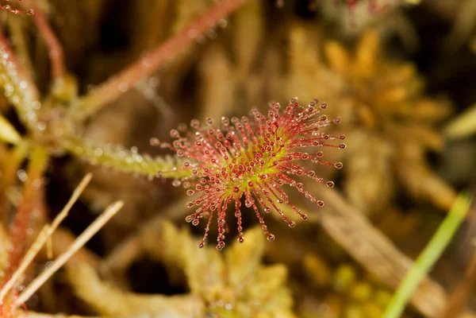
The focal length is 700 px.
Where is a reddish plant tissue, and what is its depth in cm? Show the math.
Location: (251, 162)
Endpoints: (175, 184), (339, 121)
Size in pixels = sqrt((339 - 175)^2 + (184 - 121)^2) = 176 px
Actual size: about 1.4 cm
Distance from the camera = focal length * actual size / size in pixels = 700 * 1.4 / 176 = 5.6 cm
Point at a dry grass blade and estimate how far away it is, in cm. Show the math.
Location: (70, 251)
Endpoints: (16, 304), (121, 201)
Size in pixels = sqrt((121 - 16)^2 + (304 - 201)^2) = 147 px
Actual size: about 1.4 cm
Distance from the camera = focal length * actual size / size in pixels = 700 * 1.4 / 147 = 6.7 cm
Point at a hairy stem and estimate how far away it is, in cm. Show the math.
Location: (124, 159)
Endpoints: (62, 145), (187, 173)
Size in pixels = sqrt((187 - 62)^2 + (173 - 145)^2) = 128 px
Actual size: about 1.3 cm
Distance from the camera = focal length * actual size / size in pixels = 700 * 1.3 / 128 = 7.1 cm
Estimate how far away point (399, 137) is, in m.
0.090
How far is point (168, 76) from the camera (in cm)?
9.2
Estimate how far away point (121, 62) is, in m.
0.093
